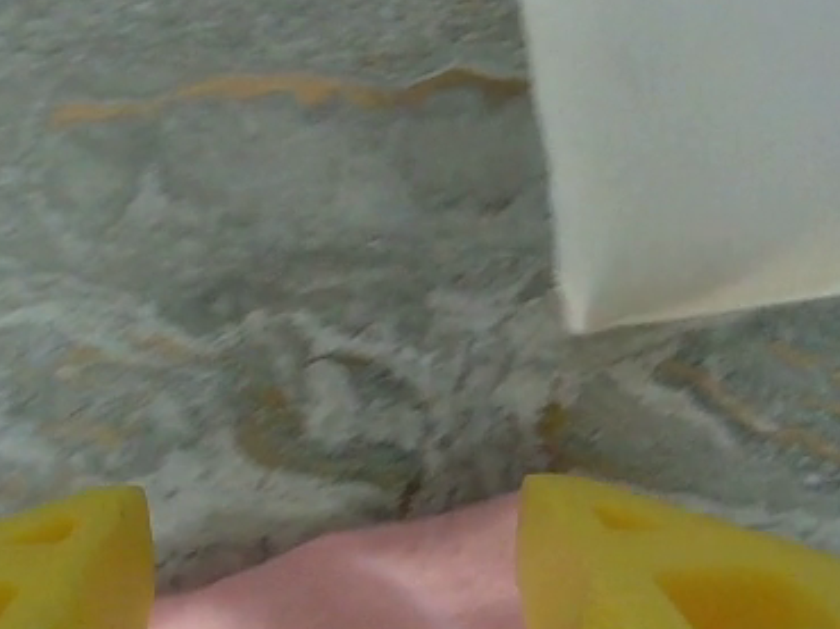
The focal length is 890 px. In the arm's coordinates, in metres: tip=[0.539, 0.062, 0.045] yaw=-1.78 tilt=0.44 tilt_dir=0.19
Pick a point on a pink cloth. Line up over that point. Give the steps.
Pink cloth: pixel (384, 627)
Where the gripper would land: (365, 452)
Error right in the image: about 0.002 m
Error up in the image: about -0.024 m
Image right, in the arm's axes = (cos(yaw), sin(yaw)) = (cos(-1.78), sin(-1.78)) = (-0.208, -0.978)
Image up, in the arm's axes = (-sin(yaw), cos(yaw)) = (0.978, -0.208)
Move = error right * image right + error up * image up = 0.002 * (-0.208, -0.978) + (-0.024) * (0.978, -0.208) = (-0.024, 0.003) m
Target = tip + move = (0.539, 0.062) + (-0.024, 0.003) = (0.515, 0.065) m
Length of the move = sqrt((-0.024)^2 + 0.003^2) = 0.024 m
Lined up before the move (within 0.02 m)? 0.024 >= 0.02, so no
